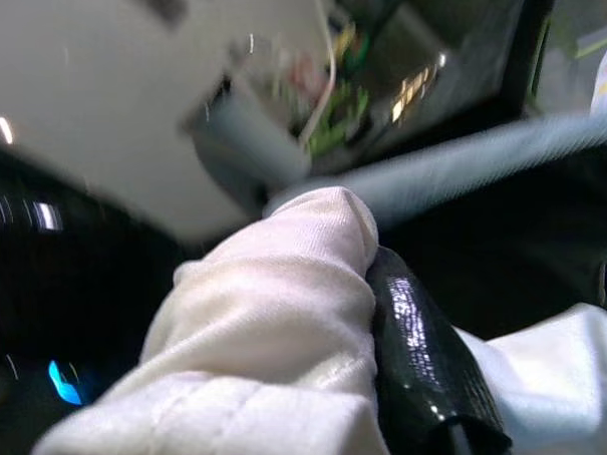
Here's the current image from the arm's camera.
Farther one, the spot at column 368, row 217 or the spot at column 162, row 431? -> the spot at column 368, row 217
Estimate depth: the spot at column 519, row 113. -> about 16 inches
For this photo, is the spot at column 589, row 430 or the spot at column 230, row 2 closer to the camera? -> the spot at column 589, row 430
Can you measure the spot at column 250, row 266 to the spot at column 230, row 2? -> about 35 inches
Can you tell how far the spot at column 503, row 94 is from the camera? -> about 16 inches
